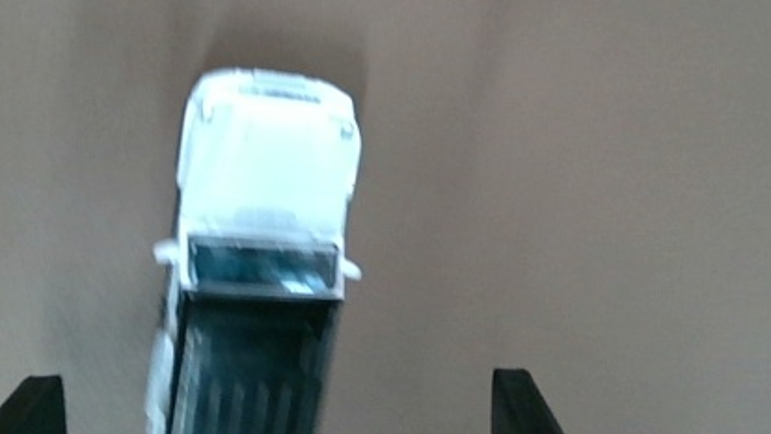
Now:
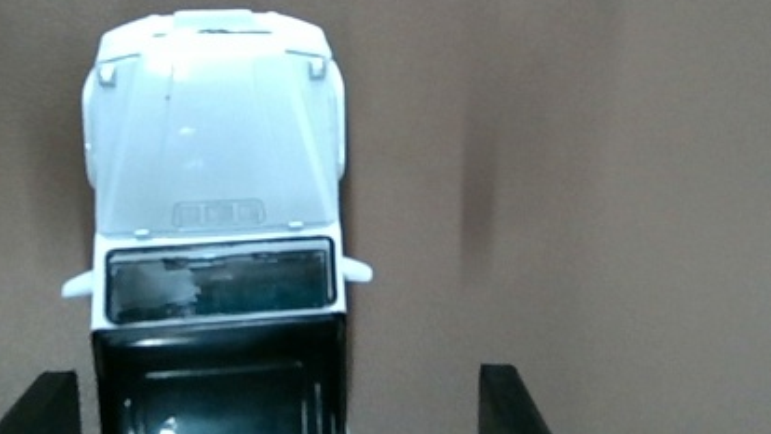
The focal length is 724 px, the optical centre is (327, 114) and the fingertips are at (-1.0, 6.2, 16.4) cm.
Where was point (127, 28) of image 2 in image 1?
[218, 78]
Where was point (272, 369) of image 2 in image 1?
[288, 325]
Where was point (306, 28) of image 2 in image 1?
[341, 98]
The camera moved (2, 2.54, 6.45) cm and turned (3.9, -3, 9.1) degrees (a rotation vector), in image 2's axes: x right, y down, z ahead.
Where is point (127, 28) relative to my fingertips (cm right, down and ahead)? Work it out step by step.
Match in image 1: (218, 78)
Lens distortion: small
Without the rotation = (218, 78) rotated by (-3.9, 3, -9.1) degrees = (256, 142)
Parallax in x = 256 - 127 = 129 px
Pixels from centre = 256 - 327 = -71 px
Depth = (focal length * move right - pixels from centre * move ahead) / parallax = (724 * 2 - (-71) * 6.45) / 129 = (1448 - (-457.95)) / 129 = 1905.95 / 129 = 14.8 cm
Right of the camera = (x - centre x) * depth / focal length = (127 - 327) * 14.8 / 724 = -4.1 cm
Down from the camera = (y - centre y) * depth / focal length = (28 - 114) * 14.8 / 724 = -1.8 cm
Offset = (right, down, depth) - fingertips = (-4.1, -1.8, 14.8) - (-1.0, 6.2, 16.4) = (-3.1, -8.0, -1.6) cm
Would closing now pinch that exact spot? no
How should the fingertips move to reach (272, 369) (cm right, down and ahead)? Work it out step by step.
Match in image 1: (288, 325)
Lens distortion: small
Without the rotation = (288, 325) rotated by (-3.9, 3, -9.1) degrees = (364, 380)
Parallax in x = 364 - 272 = 92 px
Pixels from centre = 364 - 327 = 37 px
Depth = (focal length * move right - pixels from centre * move ahead) / parallax = (724 * 2 - 37 * 6.45) / 92 = (1448 - 238.65) / 92 = 1209.35 / 92 = 13.1 cm
Right of the camera = (x - centre x) * depth / focal length = (272 - 327) * 13.1 / 724 = -1.0 cm
Down from the camera = (y - centre y) * depth / focal length = (369 - 114) * 13.1 / 724 = 4.6 cm
Offset = (right, down, depth) - fingertips = (-1.0, 4.6, 13.1) - (-1.0, 6.2, 16.4) = (0.0, -1.6, -3.3) cm
Would closing now pinch that exact spot? no
